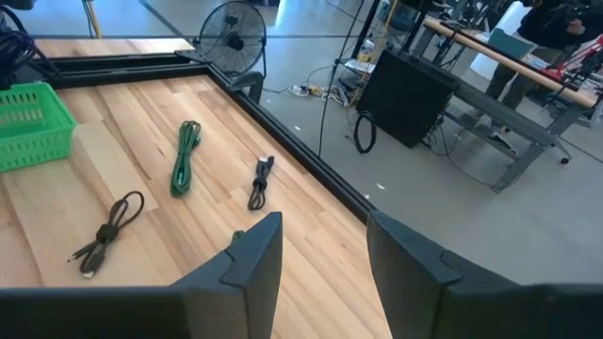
what is distance of the spot at pixel (302, 119) to the camera
Reply in plain English. Answer: Close to 2.36 m.
what is distance of the spot at pixel (414, 262) to the camera
Reply in plain English. Answer: Close to 0.07 m.
what is distance of the spot at pixel (252, 92) to the camera
Reply in plain English. Answer: Close to 0.70 m.
what is distance of the spot at pixel (374, 109) to the camera
Reply in plain English. Answer: Close to 2.56 m.
what is distance of the spot at pixel (594, 161) to the camera
Reply in plain English. Answer: Close to 3.57 m.
what is distance of the spot at pixel (556, 148) to the camera
Reply in plain English. Answer: Close to 3.54 m.
please estimate depth for the spot at pixel (268, 176)
Reply in plain English. Answer: Maybe 0.51 m.
